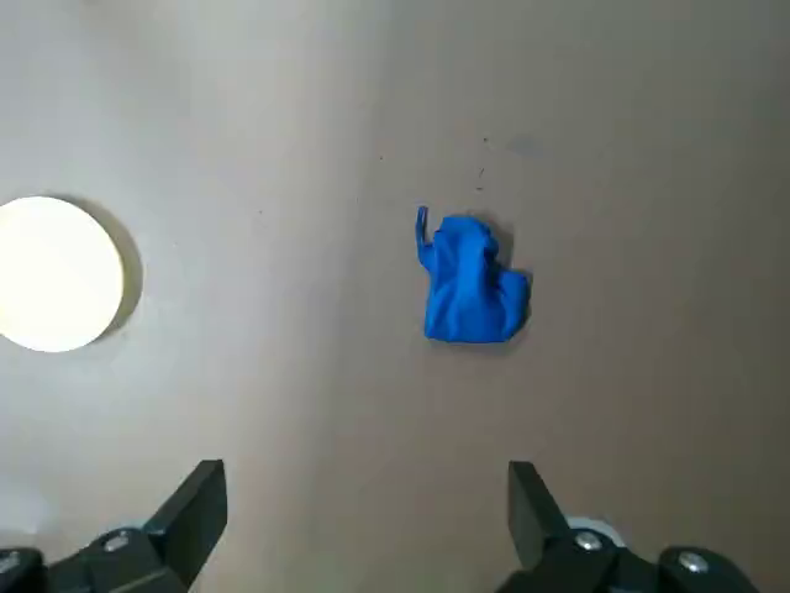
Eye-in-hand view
[request] In the image from the wrist camera, what shift lines the gripper up on the blue cloth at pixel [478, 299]?
[reply] right 10.0 centimetres and up 0.8 centimetres
[request] please estimate depth for the blue cloth
[reply] 54.3 centimetres
